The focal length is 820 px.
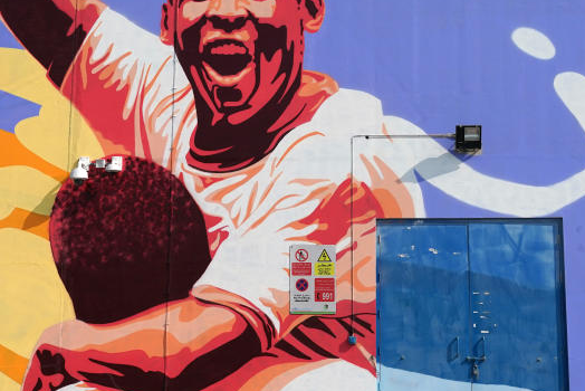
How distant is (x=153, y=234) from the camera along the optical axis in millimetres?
10465

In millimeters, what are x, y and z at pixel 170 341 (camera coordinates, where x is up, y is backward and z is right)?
(-1791, -10309, -1510)

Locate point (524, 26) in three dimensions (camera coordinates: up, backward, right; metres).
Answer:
(2.11, -10.14, 2.90)

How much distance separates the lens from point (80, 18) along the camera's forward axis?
35.4 ft

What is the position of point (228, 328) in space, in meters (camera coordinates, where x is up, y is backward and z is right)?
(-1.63, -10.24, -0.79)

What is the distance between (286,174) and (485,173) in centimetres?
244

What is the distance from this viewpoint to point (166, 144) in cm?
1054

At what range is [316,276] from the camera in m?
10.1

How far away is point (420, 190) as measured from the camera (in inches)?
398

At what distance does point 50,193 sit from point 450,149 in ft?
16.8

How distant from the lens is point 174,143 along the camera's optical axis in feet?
34.5

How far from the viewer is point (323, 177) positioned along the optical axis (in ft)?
33.6

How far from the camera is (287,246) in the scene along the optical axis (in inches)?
403

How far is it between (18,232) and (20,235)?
0.13ft

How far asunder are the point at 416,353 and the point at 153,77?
479cm

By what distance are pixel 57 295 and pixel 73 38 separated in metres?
3.34

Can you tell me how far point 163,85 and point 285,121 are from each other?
1674mm

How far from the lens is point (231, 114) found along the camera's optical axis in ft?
34.4
